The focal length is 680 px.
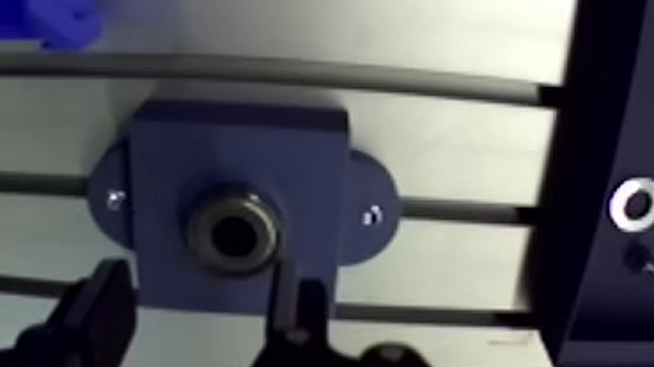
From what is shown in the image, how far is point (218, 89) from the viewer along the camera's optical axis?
0.798 feet

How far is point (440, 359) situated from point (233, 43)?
0.162 m

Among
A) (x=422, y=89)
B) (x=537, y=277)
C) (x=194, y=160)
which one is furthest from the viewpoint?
(x=537, y=277)

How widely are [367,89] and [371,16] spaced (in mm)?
28

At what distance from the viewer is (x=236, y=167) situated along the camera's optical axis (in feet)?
0.749

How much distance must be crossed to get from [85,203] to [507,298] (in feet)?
0.588

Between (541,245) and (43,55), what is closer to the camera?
(43,55)

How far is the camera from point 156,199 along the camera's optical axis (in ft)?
0.762

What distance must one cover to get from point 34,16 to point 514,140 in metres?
0.175

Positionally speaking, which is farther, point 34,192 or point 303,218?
point 34,192

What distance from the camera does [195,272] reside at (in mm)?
244

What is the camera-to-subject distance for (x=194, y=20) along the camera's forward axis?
23.3 cm

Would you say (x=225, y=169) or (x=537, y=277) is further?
(x=537, y=277)

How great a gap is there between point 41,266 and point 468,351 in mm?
190

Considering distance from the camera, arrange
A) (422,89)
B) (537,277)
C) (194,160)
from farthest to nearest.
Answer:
1. (537,277)
2. (422,89)
3. (194,160)

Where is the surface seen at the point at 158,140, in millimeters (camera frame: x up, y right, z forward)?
(15, -56, 224)

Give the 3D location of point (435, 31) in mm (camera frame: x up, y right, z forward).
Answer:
(54, 38, 234)

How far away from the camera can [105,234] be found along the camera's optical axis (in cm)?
25.4

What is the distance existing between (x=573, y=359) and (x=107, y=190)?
19.7cm

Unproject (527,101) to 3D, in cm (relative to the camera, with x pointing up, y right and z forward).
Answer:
(3.2, 7.7, 25.2)

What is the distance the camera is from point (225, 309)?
0.826ft

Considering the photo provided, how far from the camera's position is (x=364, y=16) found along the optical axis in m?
0.233

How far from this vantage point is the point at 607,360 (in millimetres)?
259
